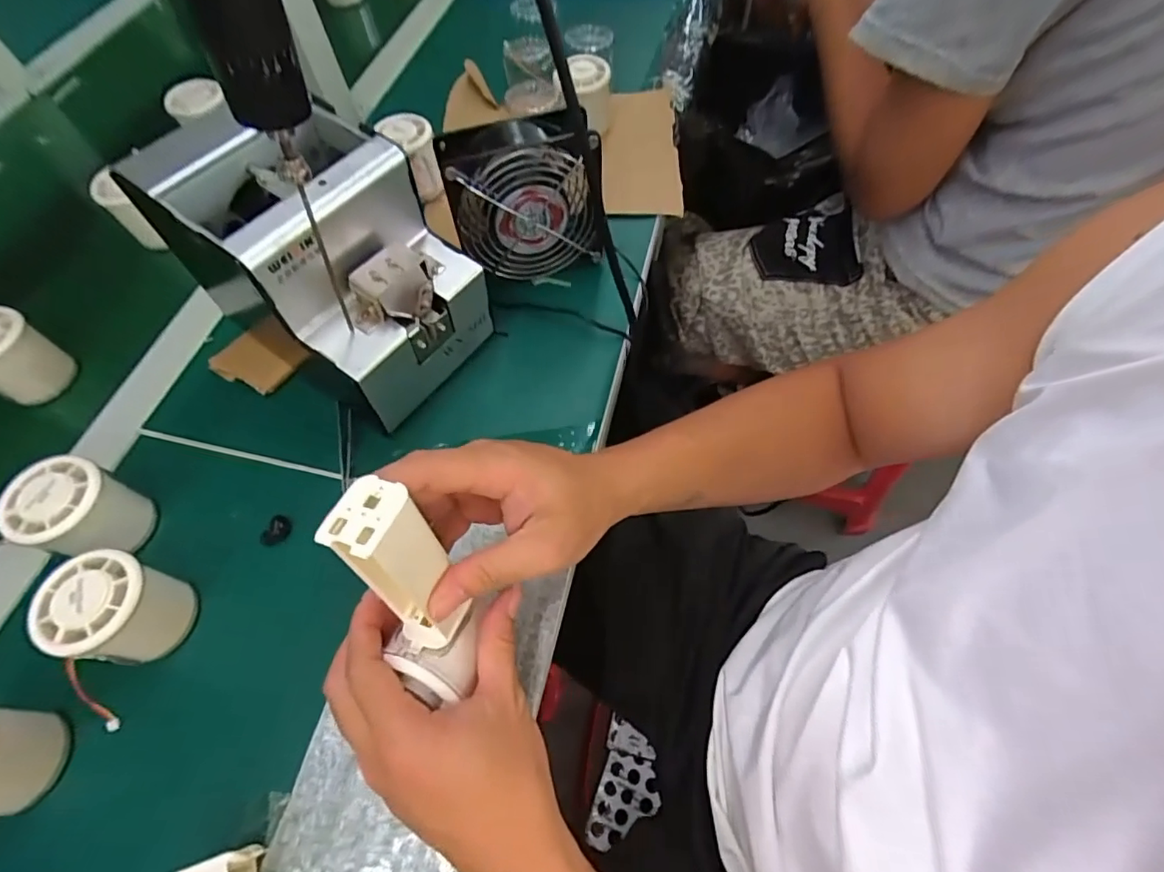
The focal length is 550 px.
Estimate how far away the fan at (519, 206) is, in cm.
45.4
